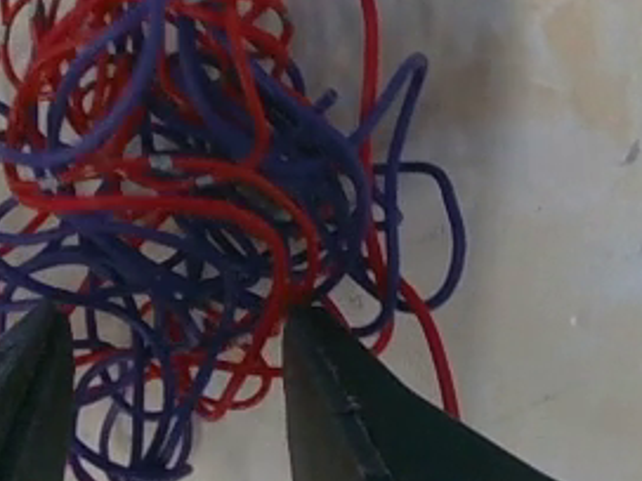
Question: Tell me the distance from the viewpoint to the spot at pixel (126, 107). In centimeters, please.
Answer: 14.4 cm

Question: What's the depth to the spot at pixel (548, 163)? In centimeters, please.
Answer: 16.5 cm

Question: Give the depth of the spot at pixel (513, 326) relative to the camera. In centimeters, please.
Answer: 17.3 cm

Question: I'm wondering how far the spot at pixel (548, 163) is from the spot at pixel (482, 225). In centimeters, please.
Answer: 1.4 cm

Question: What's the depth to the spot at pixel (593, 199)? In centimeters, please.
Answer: 16.5 cm

